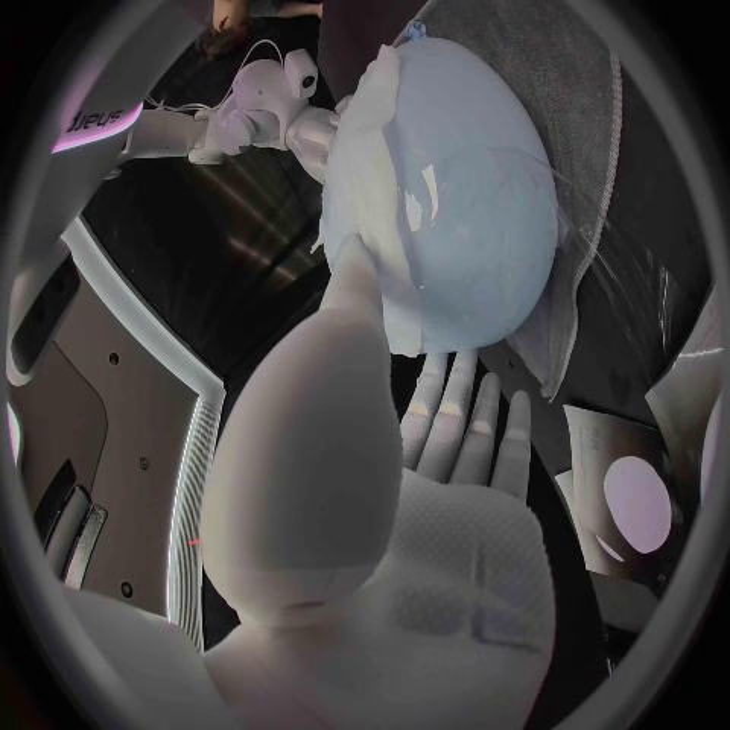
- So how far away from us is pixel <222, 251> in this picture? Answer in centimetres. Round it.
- 93 cm.
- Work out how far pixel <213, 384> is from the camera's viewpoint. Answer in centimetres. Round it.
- 144 cm.
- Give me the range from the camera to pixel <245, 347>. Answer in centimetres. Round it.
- 140 cm.
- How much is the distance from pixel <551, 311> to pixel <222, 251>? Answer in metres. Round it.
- 1.34 m.
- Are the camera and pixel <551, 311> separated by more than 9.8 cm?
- Yep.
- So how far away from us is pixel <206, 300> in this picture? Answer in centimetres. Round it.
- 109 cm.
